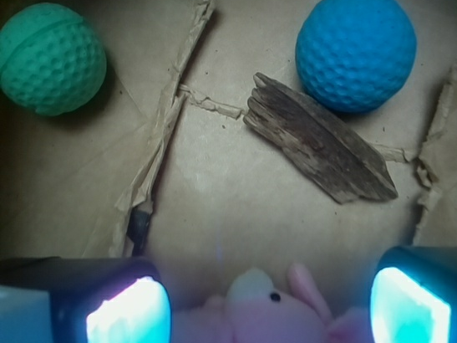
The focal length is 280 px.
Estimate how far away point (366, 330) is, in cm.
9.2
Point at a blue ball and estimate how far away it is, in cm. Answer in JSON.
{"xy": [357, 49], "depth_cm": 7.9}
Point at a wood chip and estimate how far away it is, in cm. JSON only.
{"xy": [319, 140], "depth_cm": 10.1}
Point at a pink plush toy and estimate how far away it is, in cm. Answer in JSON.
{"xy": [268, 330], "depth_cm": 8.5}
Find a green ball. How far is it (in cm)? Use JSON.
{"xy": [52, 58], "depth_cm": 8.5}
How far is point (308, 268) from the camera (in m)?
0.114
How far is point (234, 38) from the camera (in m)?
0.116
